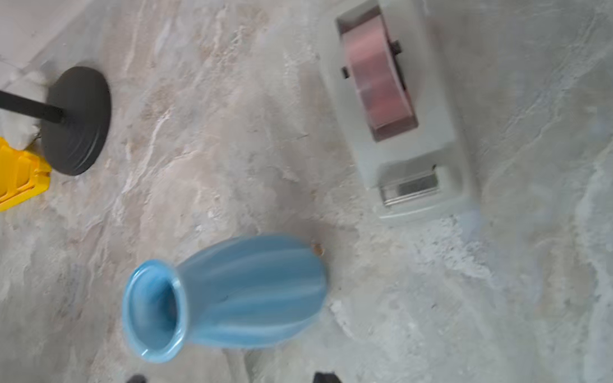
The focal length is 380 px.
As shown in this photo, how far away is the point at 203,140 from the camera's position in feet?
1.022

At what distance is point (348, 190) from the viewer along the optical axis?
0.844ft

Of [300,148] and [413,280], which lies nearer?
[413,280]

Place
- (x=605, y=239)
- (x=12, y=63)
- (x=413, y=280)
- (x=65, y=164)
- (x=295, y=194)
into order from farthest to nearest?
(x=12, y=63), (x=65, y=164), (x=295, y=194), (x=413, y=280), (x=605, y=239)

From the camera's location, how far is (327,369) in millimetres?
252

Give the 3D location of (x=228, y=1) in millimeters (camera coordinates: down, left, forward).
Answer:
(-155, 69, 315)

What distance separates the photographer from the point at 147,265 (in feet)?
0.504

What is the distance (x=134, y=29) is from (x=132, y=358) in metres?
0.307

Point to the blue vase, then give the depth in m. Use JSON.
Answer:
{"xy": [233, 290], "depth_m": 0.174}

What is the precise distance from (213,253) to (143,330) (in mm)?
46

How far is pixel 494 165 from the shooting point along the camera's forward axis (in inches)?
8.89

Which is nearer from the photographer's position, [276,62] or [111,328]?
[276,62]

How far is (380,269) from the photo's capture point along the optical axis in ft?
0.802

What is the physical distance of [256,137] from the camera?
0.951 feet

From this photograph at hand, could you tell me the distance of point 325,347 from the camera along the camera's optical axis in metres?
0.254

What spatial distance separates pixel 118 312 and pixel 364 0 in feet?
1.043

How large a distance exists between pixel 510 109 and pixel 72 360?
422mm

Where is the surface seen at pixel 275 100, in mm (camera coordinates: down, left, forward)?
(-65, 26, 286)
